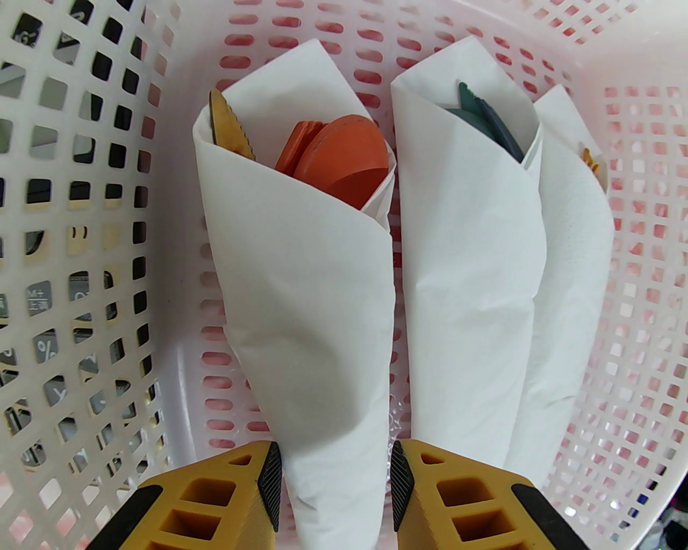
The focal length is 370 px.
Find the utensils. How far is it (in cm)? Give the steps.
Location: (349, 161)
Edges: (312, 139), (387, 176)
Size in pixels = sqrt((387 - 312)^2 + (176 - 139)^2) = 84 px
Actual size: about 2.1 cm
Distance = focal length * actual size / size in pixels = 370 * 2.1 / 84 = 9.2 cm
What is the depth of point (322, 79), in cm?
9.8
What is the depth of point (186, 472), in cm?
6.8
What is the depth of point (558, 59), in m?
0.133
